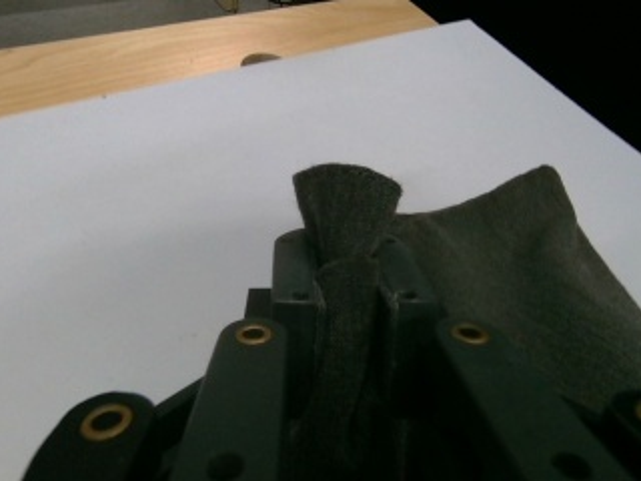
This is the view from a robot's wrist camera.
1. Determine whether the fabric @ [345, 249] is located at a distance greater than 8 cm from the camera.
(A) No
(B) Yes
B
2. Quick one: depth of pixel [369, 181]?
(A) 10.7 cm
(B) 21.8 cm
A
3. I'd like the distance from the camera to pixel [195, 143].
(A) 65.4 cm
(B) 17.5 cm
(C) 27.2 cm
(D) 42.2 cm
C
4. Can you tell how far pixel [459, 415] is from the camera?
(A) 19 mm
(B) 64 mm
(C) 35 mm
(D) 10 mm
B
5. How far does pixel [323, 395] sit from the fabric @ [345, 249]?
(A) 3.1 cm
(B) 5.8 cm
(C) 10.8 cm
A
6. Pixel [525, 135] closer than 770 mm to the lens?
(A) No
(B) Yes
B
